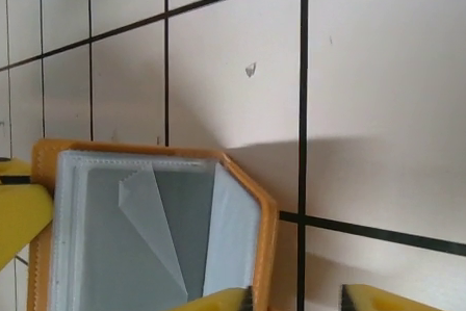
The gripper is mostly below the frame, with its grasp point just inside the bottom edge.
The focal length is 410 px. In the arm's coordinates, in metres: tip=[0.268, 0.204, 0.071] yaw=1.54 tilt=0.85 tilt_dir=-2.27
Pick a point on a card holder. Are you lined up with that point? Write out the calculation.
Card holder: at (133, 247)
Spot straight below the gripper: (414, 260)
Offset right in the picture ≈ -0.112 m
Offset up in the picture ≈ -0.002 m
Picture right, in the arm's axes = (cos(yaw), sin(yaw)) = (cos(1.54), sin(1.54)) = (0.031, 1.000)
Picture up, in the arm's axes = (-sin(yaw), cos(yaw)) = (-1.000, 0.031)
Move = offset right * picture right + offset up * picture up = -0.112 * (0.031, 1.000) + (-0.002) * (-1.000, 0.031) = (-0.001, -0.112) m
New position = tip + move = (0.268, 0.204) + (-0.001, -0.112) = (0.267, 0.092) m
Distance to move = sqrt((-0.001)^2 + (-0.112)^2) = 0.112 m
Lined up (within 0.02 m)? 0.112 >= 0.02, so no
